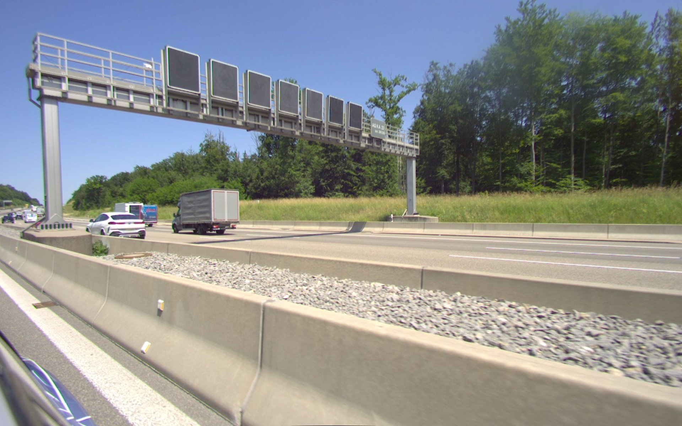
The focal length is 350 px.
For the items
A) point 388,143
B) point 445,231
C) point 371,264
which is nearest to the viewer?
point 371,264

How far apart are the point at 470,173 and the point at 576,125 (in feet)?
52.6

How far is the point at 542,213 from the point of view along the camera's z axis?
25.3 meters

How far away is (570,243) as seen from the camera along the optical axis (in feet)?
54.3

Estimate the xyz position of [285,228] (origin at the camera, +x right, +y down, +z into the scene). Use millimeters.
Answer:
(-5109, 1581, 35711)

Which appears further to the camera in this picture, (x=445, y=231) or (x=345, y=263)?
(x=445, y=231)

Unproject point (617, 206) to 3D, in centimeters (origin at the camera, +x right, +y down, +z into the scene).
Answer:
(1810, -35, 2278)

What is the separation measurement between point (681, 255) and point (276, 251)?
1411 cm

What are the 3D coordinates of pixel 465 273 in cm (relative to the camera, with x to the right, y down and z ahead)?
(312, 143, 849)

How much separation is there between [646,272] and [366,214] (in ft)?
90.0

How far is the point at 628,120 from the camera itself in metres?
50.5

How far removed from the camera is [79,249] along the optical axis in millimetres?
10960

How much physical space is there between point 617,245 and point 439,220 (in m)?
14.2

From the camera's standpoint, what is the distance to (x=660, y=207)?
2134 centimetres

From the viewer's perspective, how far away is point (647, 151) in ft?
158

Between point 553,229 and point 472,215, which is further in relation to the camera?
point 472,215

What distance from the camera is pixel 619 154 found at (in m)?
54.3

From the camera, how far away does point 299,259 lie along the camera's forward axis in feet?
38.6

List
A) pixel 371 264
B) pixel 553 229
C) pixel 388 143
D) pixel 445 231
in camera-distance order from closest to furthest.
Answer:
pixel 371 264
pixel 553 229
pixel 445 231
pixel 388 143

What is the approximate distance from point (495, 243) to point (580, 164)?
155 feet

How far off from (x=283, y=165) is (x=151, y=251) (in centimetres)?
5520

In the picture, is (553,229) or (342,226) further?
(342,226)

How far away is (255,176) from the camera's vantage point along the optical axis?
2889 inches
